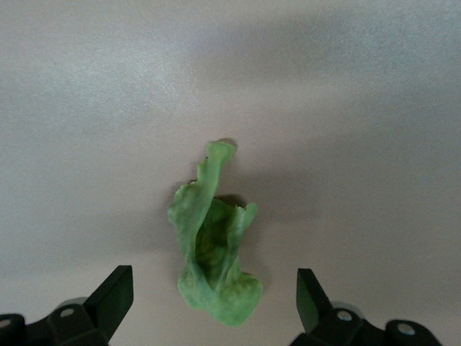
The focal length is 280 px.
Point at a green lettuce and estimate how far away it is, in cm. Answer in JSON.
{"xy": [213, 285], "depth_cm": 17.5}
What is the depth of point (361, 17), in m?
0.156
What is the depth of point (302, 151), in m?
0.184
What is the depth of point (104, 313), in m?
0.120
